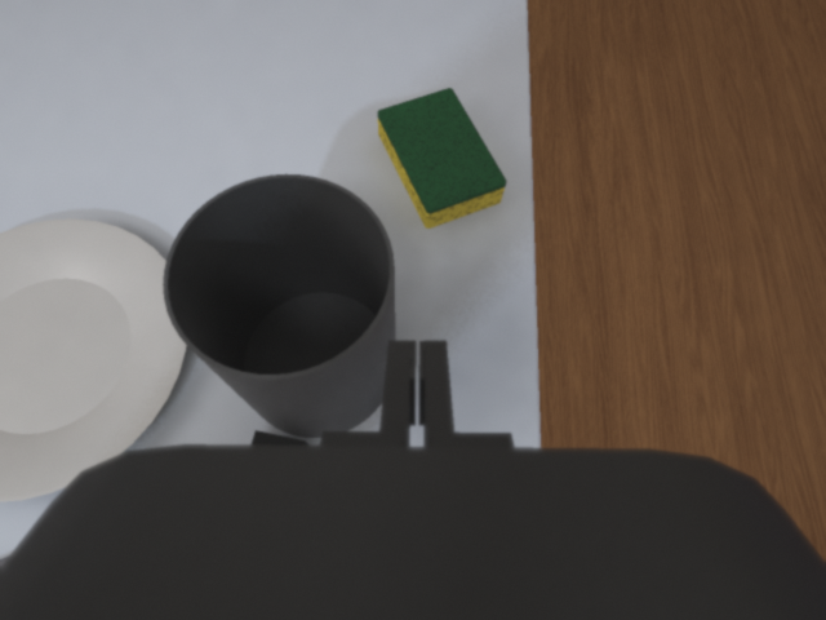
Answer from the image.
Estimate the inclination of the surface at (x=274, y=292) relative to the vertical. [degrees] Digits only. 0
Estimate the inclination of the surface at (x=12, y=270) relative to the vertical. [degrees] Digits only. 70
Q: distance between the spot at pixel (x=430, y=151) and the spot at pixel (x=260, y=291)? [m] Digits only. 0.155
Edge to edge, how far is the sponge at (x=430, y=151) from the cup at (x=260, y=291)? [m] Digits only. 0.071
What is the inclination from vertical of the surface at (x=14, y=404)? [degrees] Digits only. 90
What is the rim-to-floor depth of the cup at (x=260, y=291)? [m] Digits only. 0.128
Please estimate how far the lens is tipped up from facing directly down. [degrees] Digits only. 23
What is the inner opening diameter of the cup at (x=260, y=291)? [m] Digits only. 0.095
